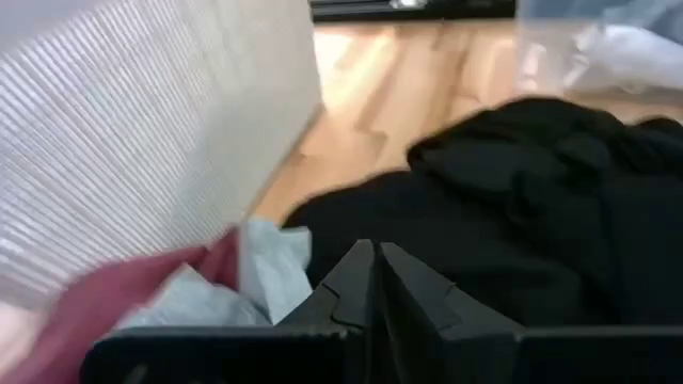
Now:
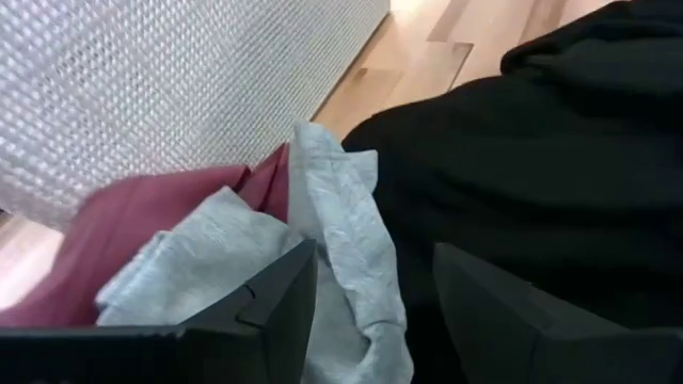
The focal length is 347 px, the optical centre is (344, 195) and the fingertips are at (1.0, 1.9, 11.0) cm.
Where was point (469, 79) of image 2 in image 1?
[383, 166]
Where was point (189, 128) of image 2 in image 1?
[156, 219]
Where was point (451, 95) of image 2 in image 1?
[366, 181]
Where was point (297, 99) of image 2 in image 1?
[246, 184]
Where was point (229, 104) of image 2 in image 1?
[190, 196]
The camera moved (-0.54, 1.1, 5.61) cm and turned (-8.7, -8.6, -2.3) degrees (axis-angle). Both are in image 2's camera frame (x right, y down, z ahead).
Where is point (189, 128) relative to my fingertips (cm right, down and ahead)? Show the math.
Match in image 1: (156, 219)
Lens distortion: small
Without the rotation = (156, 219) rotated by (8.7, 8.6, 2.3) degrees = (219, 160)
Parallax in y = 160 − 128 = 32 px
Pixels from centre = 160 − 195 = -35 px
Depth = (focal length × move down − pixels from centre × move ahead) ÷ parallax = (347 × 1.1 − (-35) × 5.61) ÷ 32 = (381.7 − (-196.35)) ÷ 32 = 578.05 ÷ 32 = 18.1 cm
Right of the camera = (x − centre x) × depth ÷ focal length = (189 − 344) × 18.1 ÷ 347 = -8.1 cm
Down from the camera = (y − centre y) × depth ÷ focal length = (128 − 195) × 18.1 ÷ 347 = -3.5 cm
Offset = (right, down, depth) − fingertips = (-8.1, -3.5, 18.1) − (1.0, 1.9, 11.0) = (-9.1, -5.4, 7.1) cm
Would closing now pinch that exact spot? no
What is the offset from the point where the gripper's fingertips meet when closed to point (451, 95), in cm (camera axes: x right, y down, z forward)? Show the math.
Match in image 1: (366, 181)
Lens distortion: small
Without the rotation = (366, 181) rotated by (8.7, 8.6, 2.3) degrees = (422, 129)
Parallax in y = 129 − 95 = 34 px
Pixels from centre = 129 − 195 = -66 px
Depth = (focal length × move down − pixels from centre × move ahead) ÷ parallax = (347 × 1.1 − (-66) × 5.61) ÷ 34 = (381.7 − (-370.26)) ÷ 34 = 751.96 ÷ 34 = 22.1 cm
Right of the camera = (x − centre x) × depth ÷ focal length = (451 − 344) × 22.1 ÷ 347 = 6.8 cm
Down from the camera = (y − centre y) × depth ÷ focal length = (95 − 195) × 22.1 ÷ 347 = -6.4 cm
Offset = (right, down, depth) − fingertips = (6.8, -6.4, 22.1) − (1.0, 1.9, 11.0) = (5.8, -8.3, 11.1) cm
Would closing now pinch that exact spot? no
